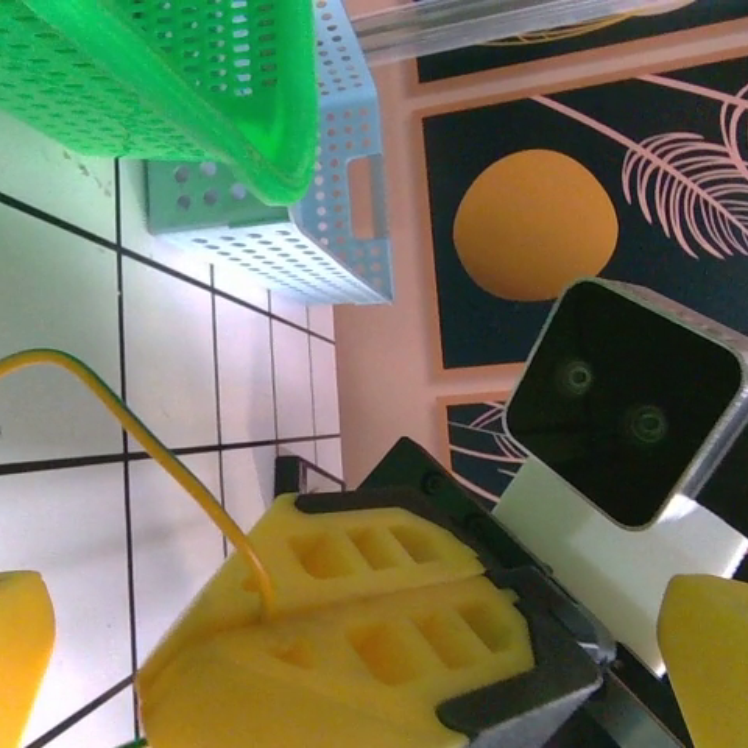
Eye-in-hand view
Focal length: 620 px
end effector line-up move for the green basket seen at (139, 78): 0.051 metres left and 0.071 metres up.
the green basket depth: 0.146 metres.
